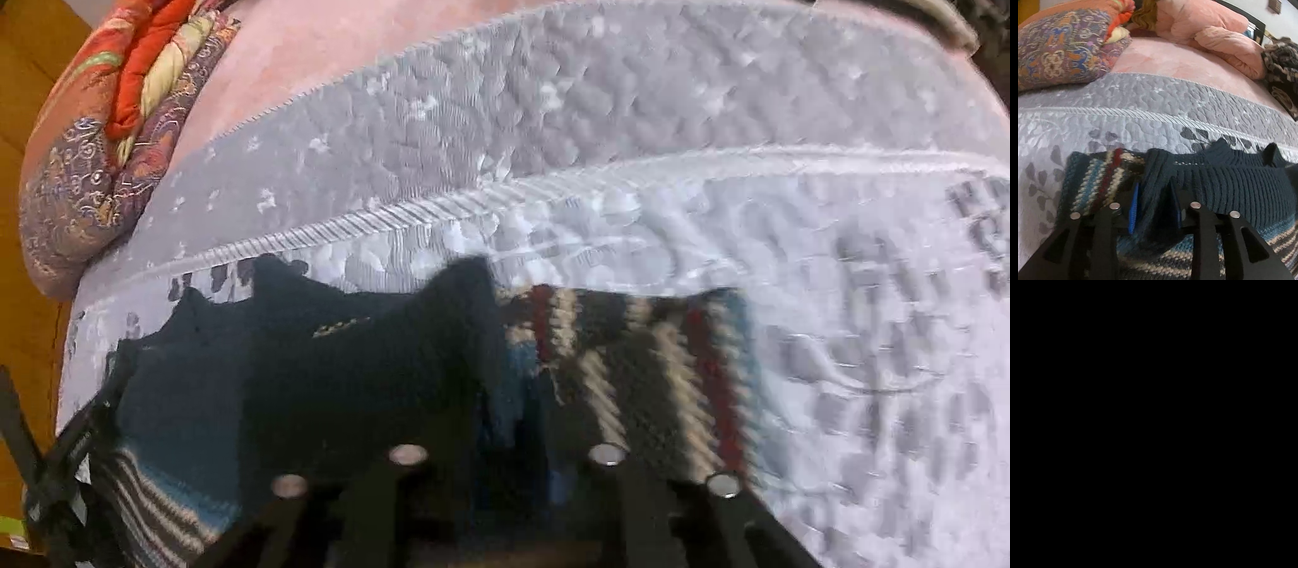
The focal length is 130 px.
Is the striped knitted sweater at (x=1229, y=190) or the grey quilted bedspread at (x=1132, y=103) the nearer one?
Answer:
The striped knitted sweater is closer.
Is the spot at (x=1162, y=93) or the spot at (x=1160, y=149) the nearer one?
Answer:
The spot at (x=1160, y=149) is closer.
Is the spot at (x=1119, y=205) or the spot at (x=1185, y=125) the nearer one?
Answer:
The spot at (x=1119, y=205) is closer.
